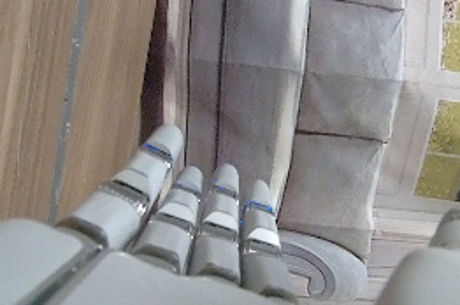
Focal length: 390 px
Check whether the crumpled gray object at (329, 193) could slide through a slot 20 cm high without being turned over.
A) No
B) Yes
A
